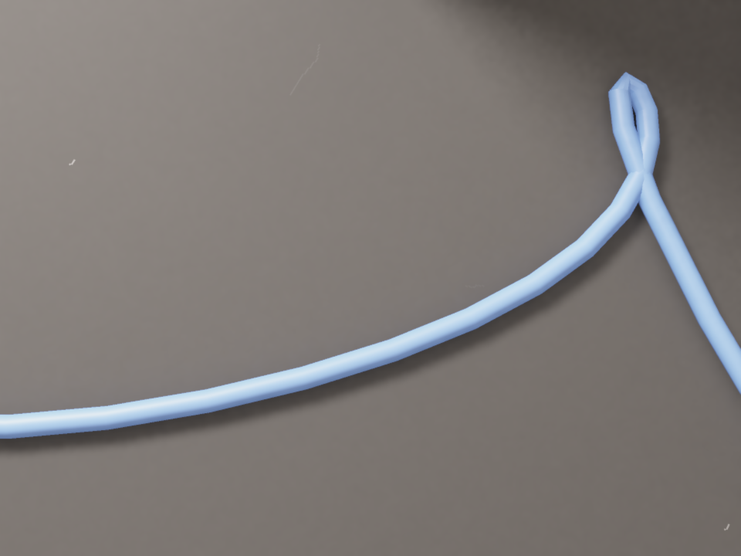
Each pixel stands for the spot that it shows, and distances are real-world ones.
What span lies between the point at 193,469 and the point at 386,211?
0.077m

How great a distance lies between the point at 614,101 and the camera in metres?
0.252

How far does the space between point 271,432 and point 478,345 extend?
0.054 meters

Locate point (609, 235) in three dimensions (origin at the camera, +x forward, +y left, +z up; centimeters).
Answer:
(24.4, -5.8, 1.0)

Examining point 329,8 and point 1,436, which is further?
point 329,8

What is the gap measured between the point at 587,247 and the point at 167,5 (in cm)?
12.2

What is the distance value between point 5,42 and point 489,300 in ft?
0.446

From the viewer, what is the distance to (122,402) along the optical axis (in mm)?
233

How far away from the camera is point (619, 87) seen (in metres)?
0.252

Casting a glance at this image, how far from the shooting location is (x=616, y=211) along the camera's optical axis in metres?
0.245

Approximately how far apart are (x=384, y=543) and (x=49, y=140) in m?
0.126

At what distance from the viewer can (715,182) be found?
10.01 inches

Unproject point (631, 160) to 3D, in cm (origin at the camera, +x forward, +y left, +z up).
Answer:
(24.9, -6.5, 2.9)

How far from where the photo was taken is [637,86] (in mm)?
252

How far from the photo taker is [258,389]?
0.755ft

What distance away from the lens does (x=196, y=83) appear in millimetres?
250

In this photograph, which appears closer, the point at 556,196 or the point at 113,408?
the point at 113,408

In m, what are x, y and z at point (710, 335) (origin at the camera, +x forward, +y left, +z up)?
(0.242, -0.082, -0.014)

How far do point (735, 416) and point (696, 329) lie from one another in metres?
0.023

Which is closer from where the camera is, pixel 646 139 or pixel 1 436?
pixel 1 436

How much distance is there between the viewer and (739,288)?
0.249 metres
